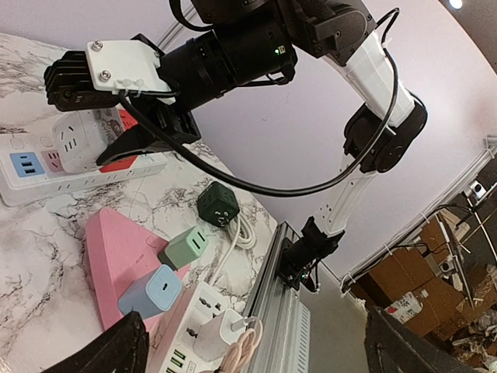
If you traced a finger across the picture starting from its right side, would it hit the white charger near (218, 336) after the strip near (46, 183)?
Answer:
no
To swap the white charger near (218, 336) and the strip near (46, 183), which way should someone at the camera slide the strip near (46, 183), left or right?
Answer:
right
